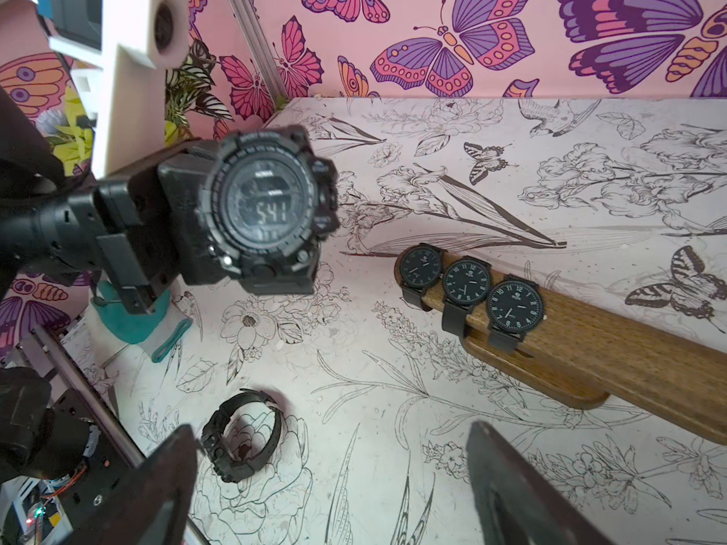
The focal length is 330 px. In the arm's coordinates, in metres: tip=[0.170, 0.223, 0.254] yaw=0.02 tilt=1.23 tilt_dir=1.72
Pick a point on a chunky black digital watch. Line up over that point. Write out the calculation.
Chunky black digital watch: at (266, 206)
Where the gripper would land: (438, 533)
Gap right in the image: about -0.012 m
Gap up in the image: about 0.062 m
Image right, in the arm's axes = (cos(yaw), sin(yaw)) = (cos(0.02), sin(0.02)) = (1.000, 0.020)
Image up, in the arm's axes = (-sin(yaw), cos(yaw)) = (-0.020, 1.000)
Move = gap right * image right + gap up * image up = -0.012 * (1.000, 0.020) + 0.062 * (-0.020, 1.000) = (-0.013, 0.062) m
Target = tip + move = (0.170, 0.223) + (-0.013, 0.062) = (0.157, 0.285) m
Distance to move = sqrt((-0.013)^2 + 0.062^2) = 0.063 m
Lined up to begin with (within 0.02 m)? 0.063 >= 0.02, so no
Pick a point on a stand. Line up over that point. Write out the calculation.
Stand: at (633, 368)
Where the gripper would land: (438, 533)
Gap right in the image: about 0.151 m
Gap up in the image: about 0.072 m
Image right, in the arm's axes = (cos(yaw), sin(yaw)) = (cos(0.02), sin(0.02)) = (1.000, 0.020)
Image up, in the arm's axes = (-sin(yaw), cos(yaw)) = (-0.020, 1.000)
Move = gap right * image right + gap up * image up = 0.151 * (1.000, 0.020) + 0.072 * (-0.020, 1.000) = (0.150, 0.075) m
Target = tip + move = (0.170, 0.223) + (0.150, 0.075) = (0.320, 0.298) m
Distance to move = sqrt(0.150^2 + 0.075^2) = 0.168 m
Lined up to begin with (within 0.02 m)? 0.168 >= 0.02, so no
